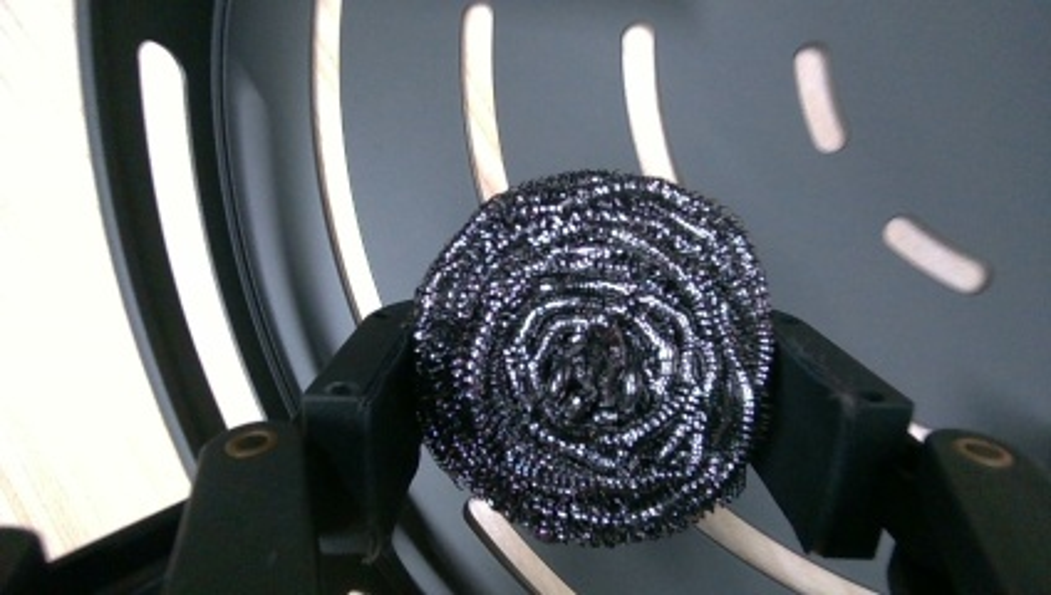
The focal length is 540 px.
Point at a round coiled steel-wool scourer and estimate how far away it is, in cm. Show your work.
Pixel: (593, 335)
Edge pixels: (593, 172), (593, 544)
Size in the image = 544 − 172 = 372 px
Physical size ≈ 4.9 cm
Distance from the camera = focal length × physical size / size in the image = 540 × 4.9 / 372 = 7.1 cm
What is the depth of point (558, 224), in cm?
6.7
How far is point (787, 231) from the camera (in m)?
0.13
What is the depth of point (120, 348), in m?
0.15
